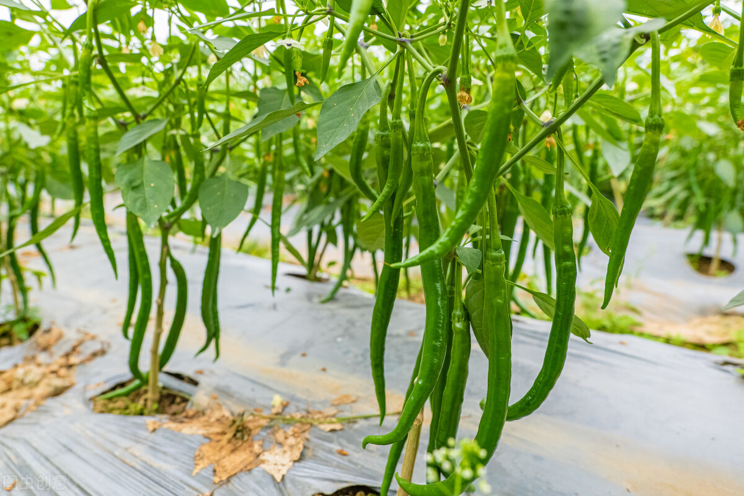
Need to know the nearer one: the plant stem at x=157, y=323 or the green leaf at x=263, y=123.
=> The green leaf
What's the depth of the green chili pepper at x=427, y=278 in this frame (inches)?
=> About 12.8 in
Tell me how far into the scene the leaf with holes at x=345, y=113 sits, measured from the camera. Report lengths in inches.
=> About 12.5 in
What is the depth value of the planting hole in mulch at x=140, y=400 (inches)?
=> About 27.2 in
